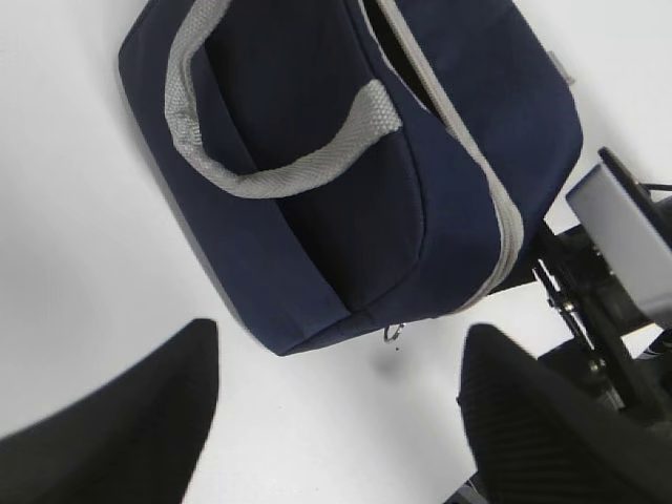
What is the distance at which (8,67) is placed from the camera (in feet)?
1.168

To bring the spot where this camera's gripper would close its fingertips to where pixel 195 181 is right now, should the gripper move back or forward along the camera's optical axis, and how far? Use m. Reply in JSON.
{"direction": "forward", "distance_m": 0.188}

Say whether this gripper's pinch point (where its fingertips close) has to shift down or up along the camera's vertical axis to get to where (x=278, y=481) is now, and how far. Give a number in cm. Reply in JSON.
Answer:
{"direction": "down", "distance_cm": 12.5}

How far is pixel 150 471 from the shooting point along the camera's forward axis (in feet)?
0.279

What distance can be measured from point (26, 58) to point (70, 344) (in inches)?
7.95

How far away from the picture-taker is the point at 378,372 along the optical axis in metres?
0.373

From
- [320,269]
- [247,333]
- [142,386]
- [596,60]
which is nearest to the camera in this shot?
[142,386]

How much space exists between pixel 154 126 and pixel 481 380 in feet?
0.910

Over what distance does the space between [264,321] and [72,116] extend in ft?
0.649

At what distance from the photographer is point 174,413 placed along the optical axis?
0.313 ft

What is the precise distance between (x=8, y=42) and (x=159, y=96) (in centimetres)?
13.9

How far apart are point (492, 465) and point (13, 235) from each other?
0.323m

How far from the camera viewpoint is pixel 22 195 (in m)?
0.335

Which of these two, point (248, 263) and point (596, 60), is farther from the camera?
point (596, 60)

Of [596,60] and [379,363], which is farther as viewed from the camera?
[596,60]

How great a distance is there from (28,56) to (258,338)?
0.254m

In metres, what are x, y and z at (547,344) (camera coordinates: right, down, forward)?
(0.172, 0.090, 0.424)

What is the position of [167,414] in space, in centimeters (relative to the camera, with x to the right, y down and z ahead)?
(-3.0, 3.1, 9.1)

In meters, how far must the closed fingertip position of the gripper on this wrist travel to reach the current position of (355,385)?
0.256

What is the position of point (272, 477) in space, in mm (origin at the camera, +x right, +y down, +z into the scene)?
(-40, 154, 331)

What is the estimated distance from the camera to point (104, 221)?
13.63 inches

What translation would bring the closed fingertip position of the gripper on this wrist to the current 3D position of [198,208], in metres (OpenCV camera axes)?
(-0.087, -0.048, 0.201)

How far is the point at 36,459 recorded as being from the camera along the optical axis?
0.207 ft

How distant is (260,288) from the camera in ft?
0.996

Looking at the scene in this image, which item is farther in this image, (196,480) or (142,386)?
(196,480)

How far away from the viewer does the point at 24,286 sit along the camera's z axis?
1.049ft

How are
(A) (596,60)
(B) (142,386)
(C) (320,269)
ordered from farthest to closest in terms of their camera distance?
(A) (596,60)
(C) (320,269)
(B) (142,386)
